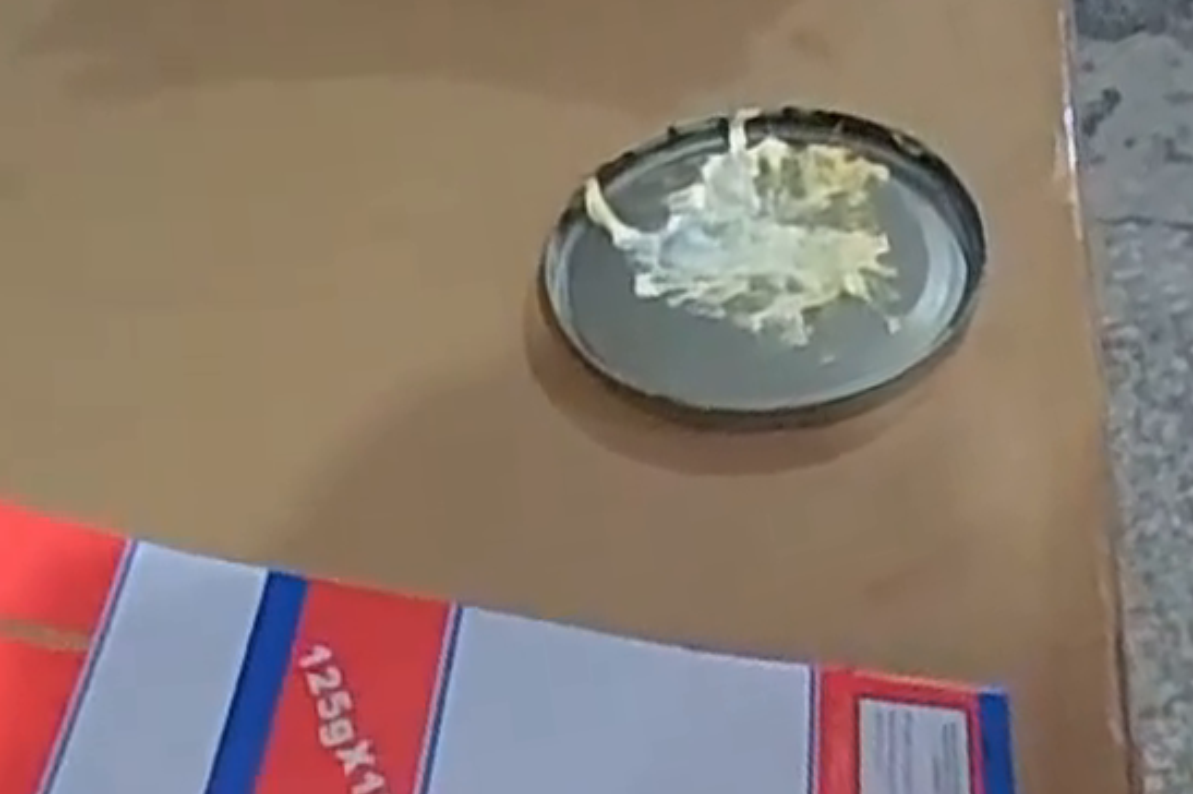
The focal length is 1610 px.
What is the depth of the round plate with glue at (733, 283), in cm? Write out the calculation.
Edges: (537, 269), (985, 269)
Actual size ~ 17.8 cm
Size in pixels = 985 - 537 = 448 px
Depth = focal length * actual size / size in pixels = 1610 * 17.8 / 448 = 64.0 cm
